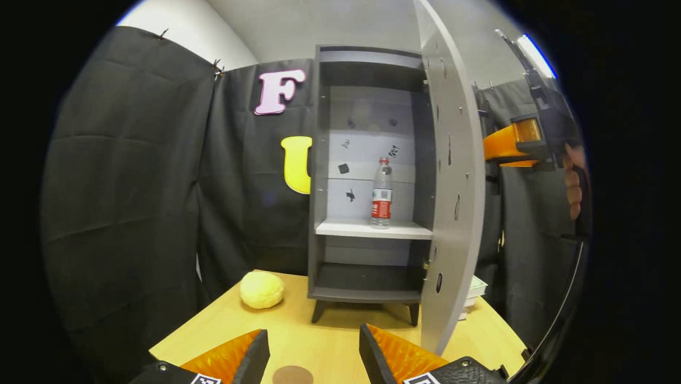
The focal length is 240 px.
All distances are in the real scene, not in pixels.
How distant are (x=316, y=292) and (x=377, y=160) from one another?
573mm

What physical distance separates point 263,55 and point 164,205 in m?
2.069

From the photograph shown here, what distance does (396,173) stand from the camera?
86.4cm

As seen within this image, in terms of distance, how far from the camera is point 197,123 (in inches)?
44.65

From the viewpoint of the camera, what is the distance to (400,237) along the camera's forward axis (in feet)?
1.929

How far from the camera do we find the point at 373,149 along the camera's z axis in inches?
34.52

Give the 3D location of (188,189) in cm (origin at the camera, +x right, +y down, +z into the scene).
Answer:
(-85.4, -4.3, 110.9)

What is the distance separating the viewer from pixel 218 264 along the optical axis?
3.646ft

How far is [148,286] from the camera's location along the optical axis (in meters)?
0.745

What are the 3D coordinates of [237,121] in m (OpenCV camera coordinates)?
(-0.550, -0.459, 1.140)

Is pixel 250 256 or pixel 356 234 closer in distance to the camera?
pixel 356 234

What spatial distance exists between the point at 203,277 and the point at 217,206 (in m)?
0.508

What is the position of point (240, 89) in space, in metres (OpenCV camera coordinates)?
(-0.550, -0.698, 1.138)

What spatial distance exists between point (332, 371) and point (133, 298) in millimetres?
980

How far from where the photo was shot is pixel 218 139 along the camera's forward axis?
3.680 feet

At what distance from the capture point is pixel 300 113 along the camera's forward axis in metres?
1.122

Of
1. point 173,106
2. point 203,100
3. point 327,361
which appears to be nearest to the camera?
point 327,361

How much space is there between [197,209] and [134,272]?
0.575 metres

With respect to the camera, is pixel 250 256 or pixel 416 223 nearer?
pixel 416 223

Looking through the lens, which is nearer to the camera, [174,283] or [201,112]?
[174,283]

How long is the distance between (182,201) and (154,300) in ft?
2.102

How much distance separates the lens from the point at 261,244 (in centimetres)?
110.8

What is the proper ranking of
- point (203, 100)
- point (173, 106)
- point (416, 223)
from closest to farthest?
point (416, 223)
point (173, 106)
point (203, 100)
